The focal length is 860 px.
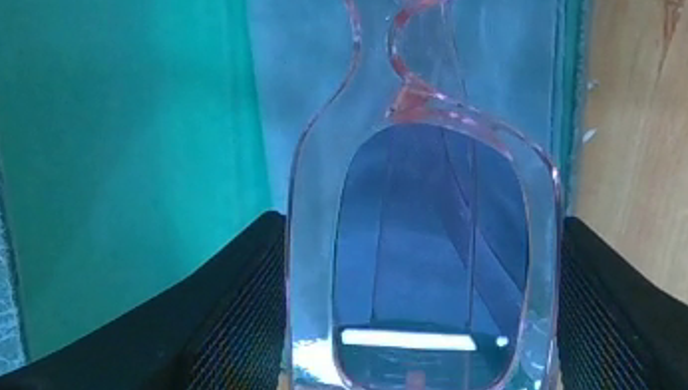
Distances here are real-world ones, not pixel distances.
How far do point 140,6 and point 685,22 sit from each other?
0.10m

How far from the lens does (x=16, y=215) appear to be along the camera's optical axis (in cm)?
12.1

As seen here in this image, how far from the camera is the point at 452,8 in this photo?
132 millimetres

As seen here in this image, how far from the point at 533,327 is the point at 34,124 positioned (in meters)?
0.08

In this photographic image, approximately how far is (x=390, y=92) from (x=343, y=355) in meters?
0.04

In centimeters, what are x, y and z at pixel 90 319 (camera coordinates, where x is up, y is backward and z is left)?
(-1.9, -14.2, 4.0)

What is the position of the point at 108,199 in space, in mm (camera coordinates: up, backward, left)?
(0, -140, 37)

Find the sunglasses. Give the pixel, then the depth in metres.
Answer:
[428, 14], 0.131 metres

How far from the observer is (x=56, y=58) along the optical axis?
122 mm

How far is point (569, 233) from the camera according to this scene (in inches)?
5.13

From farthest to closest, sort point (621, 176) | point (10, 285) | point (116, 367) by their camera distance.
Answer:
1. point (621, 176)
2. point (10, 285)
3. point (116, 367)

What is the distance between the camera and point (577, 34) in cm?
16.1

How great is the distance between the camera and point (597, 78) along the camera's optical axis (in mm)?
165

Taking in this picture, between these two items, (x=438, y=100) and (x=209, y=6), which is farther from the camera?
(x=209, y=6)

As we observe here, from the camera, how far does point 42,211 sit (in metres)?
0.13

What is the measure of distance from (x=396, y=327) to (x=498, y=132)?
0.112 ft

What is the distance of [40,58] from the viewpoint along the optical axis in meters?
0.12

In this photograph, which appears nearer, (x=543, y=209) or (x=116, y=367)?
(x=116, y=367)
